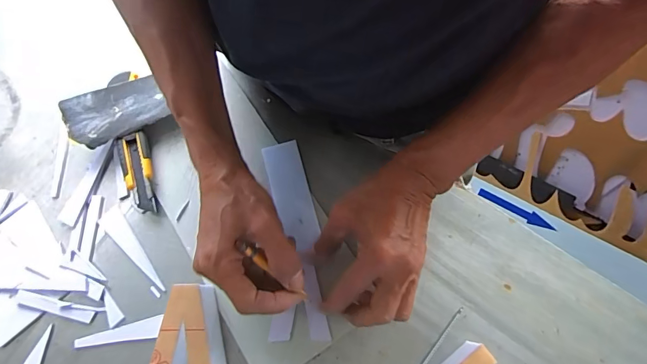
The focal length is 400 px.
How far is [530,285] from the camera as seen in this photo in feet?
1.28

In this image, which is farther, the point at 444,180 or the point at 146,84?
the point at 146,84

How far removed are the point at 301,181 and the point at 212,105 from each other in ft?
0.41

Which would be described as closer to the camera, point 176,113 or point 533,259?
point 176,113

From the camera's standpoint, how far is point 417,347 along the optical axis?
1.240ft

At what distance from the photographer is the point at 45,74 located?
0.51 meters

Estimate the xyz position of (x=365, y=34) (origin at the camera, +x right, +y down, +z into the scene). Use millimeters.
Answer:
(27, -95, 258)

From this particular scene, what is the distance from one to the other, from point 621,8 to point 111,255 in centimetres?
47.6

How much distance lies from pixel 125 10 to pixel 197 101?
88 mm

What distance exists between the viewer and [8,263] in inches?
16.22

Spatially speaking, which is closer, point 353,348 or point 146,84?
point 353,348

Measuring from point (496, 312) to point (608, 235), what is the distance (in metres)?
0.94

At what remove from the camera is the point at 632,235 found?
1063 mm

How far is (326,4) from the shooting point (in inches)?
9.81

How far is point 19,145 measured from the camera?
0.45m

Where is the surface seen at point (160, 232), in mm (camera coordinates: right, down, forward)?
(-169, 52, 418)

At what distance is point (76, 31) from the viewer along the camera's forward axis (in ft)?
1.77

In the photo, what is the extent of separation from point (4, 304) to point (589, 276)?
1.894 feet

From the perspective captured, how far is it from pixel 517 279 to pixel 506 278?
10 millimetres

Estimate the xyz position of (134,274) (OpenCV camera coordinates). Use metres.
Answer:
(-0.191, 0.093, 0.407)

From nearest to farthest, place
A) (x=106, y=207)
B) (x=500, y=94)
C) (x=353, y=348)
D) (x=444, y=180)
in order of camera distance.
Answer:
1. (x=500, y=94)
2. (x=444, y=180)
3. (x=353, y=348)
4. (x=106, y=207)

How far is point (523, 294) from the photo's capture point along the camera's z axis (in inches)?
15.24

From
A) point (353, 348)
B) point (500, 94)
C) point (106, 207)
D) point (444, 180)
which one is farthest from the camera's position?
point (106, 207)
